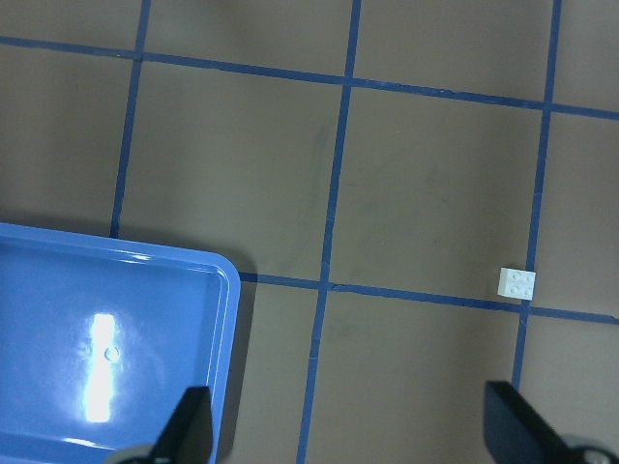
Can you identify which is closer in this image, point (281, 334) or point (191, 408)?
point (191, 408)

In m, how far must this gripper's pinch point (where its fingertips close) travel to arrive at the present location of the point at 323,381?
0.38

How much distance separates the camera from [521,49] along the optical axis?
1.720ft

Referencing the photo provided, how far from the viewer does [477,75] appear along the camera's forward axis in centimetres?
52.3

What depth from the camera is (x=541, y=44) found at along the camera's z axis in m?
0.53

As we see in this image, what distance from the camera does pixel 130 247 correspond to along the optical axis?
485 millimetres

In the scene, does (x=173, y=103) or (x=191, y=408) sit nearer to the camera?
(x=191, y=408)

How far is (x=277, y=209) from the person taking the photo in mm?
518

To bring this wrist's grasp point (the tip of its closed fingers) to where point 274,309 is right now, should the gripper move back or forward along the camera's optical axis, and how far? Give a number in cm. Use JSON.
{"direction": "forward", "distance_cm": 35.8}

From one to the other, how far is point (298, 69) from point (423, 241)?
0.25m

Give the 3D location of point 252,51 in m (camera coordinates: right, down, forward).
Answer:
(-0.067, -0.208, 0.518)

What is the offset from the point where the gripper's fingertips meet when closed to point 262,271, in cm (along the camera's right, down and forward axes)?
(-6.8, -1.3, 35.8)

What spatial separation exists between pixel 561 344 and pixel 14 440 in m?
0.64

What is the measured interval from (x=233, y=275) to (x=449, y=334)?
0.843ft

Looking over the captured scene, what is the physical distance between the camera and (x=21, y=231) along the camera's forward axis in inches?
19.02

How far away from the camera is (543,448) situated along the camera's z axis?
0.11 m

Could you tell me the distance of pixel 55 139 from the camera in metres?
0.51

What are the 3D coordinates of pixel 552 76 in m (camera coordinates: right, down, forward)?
(0.282, -0.182, 0.525)

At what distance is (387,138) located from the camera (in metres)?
0.52

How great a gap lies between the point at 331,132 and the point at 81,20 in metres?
0.31

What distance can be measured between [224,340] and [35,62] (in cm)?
38.6

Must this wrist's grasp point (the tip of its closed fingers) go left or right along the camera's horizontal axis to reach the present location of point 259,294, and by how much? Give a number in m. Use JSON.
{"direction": "left", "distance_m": 0.071}

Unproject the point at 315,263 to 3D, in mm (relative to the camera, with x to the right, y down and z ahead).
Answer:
(5, 36, 519)

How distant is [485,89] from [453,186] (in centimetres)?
11.9
